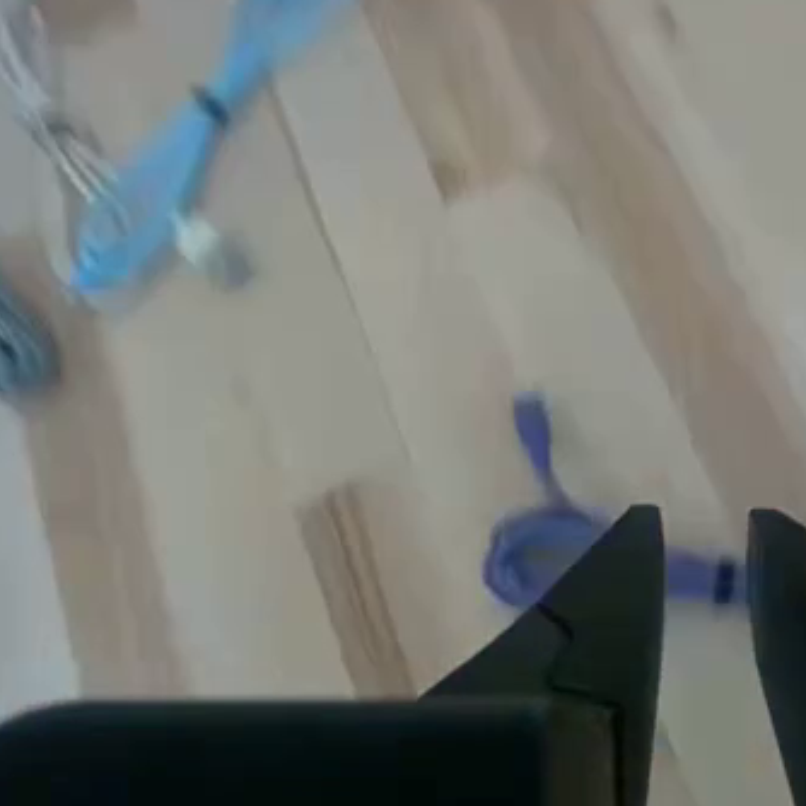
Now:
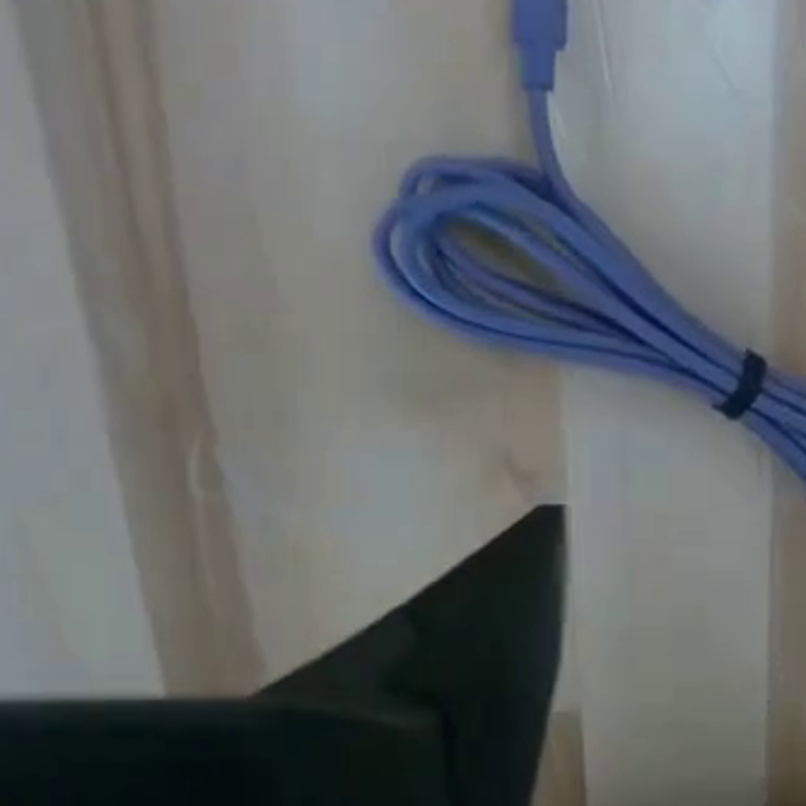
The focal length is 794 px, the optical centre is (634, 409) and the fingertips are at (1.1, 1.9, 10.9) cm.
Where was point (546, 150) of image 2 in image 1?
[557, 494]
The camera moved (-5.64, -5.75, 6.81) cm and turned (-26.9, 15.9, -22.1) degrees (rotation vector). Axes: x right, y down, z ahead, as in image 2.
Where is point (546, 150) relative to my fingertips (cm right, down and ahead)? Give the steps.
Match in image 1: (557, 494)
Lens distortion: small
With the camera's turn undone = (557, 494) rotated by (26.9, -15.9, 22.1) degrees = (357, 16)
Parallax in x = 357 - 546 = -189 px
Pixels from centre = 357 - 634 = -277 px
Depth = (focal length * move right - pixels from centre * move ahead) / parallax = (794 * (-5.64) - (-277) * 6.81) / (-189) = (-4478.16 - (-1886.37)) / (-189) = -2591.79 / (-189) = 13.7 cm
Right of the camera = (x - centre x) * depth / focal length = (546 - 634) * 13.7 / 794 = -1.5 cm
Down from the camera = (y - centre y) * depth / focal length = (150 - 409) * 13.7 / 794 = -4.5 cm
Offset = (right, down, depth) - fingertips = (-1.5, -4.5, 13.7) - (1.1, 1.9, 10.9) = (-2.6, -6.4, 2.8) cm
Is that point where the fingertips would close? no
